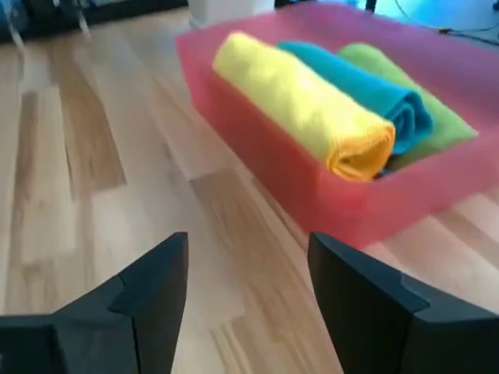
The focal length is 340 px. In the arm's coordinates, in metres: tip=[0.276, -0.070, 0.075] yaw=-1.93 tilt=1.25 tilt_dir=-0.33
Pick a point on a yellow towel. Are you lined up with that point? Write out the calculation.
Yellow towel: at (342, 133)
Going straight down, the gripper lands at: (255, 358)
Offset right in the picture ≈ 0.054 m
Offset up in the picture ≈ 0.078 m
Picture right, in the arm's axes = (cos(yaw), sin(yaw)) = (cos(-1.93), sin(-1.93)) = (-0.352, -0.936)
Picture up, in the arm's axes = (-sin(yaw), cos(yaw)) = (0.936, -0.352)
Move = offset right * picture right + offset up * picture up = 0.054 * (-0.352, -0.936) + 0.078 * (0.936, -0.352) = (0.054, -0.078) m
New position = tip + move = (0.276, -0.070) + (0.054, -0.078) = (0.330, -0.148) m
Distance to move = sqrt(0.054^2 + (-0.078)^2) = 0.095 m
Lined up (within 0.02 m)? 0.095 >= 0.02, so no
